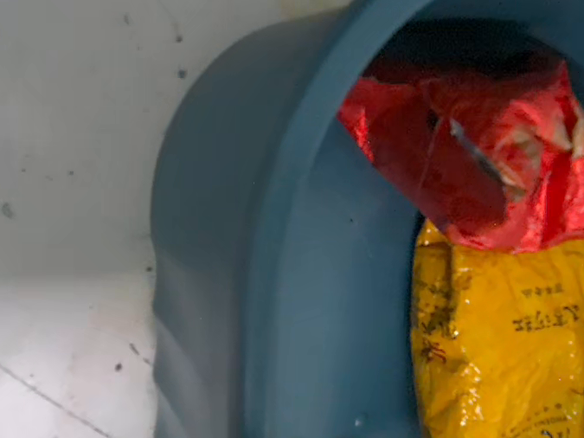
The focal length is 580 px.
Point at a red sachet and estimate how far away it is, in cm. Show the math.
Location: (495, 152)
Opposite edges: (423, 212), (567, 68)
Apparent size = √((567 - 423)² + (212 - 68)²) = 204 px
Real size ≈ 4.7 cm
Depth = focal length × real size / apparent size = 580 × 4.7 / 204 = 13.4 cm
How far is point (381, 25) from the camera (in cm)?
7.6
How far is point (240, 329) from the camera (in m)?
0.08
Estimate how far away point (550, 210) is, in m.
0.14
